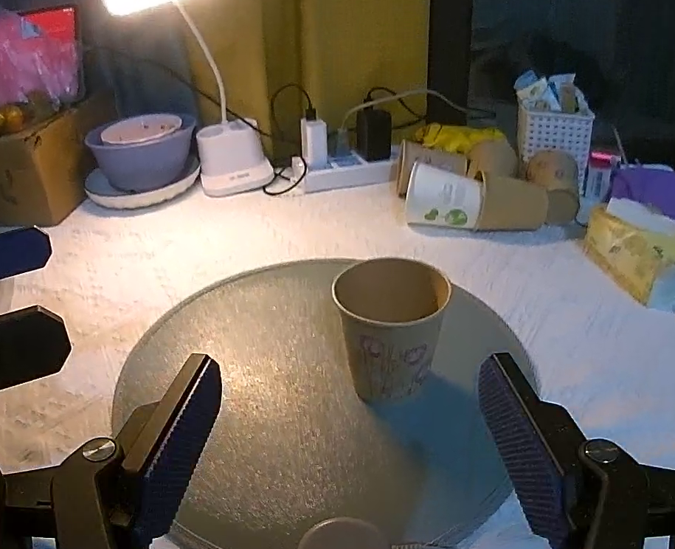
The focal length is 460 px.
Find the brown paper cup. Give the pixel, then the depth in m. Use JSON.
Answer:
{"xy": [391, 338], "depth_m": 0.257}

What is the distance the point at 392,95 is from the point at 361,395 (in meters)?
0.453

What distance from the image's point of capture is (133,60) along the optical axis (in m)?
0.604

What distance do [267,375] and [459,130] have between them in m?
0.440

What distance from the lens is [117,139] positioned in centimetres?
56.4

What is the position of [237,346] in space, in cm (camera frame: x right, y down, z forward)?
(-8.1, 5.9, 36.0)

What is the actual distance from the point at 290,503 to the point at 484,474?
118mm

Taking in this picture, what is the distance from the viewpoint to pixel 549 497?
0.231ft

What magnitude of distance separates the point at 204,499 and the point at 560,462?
0.236 m

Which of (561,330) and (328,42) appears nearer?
(561,330)

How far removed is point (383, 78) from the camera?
23.55 inches

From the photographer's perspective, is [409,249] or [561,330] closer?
[561,330]

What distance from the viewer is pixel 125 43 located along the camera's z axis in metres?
0.587

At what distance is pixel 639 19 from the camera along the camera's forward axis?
0.604m

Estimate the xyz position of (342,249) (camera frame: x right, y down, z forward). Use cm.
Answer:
(0.5, -2.6, 48.6)

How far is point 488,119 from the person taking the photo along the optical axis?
2.110 feet

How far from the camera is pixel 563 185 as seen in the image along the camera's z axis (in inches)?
18.62

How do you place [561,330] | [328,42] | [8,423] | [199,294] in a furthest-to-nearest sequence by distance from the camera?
[328,42] → [199,294] → [561,330] → [8,423]
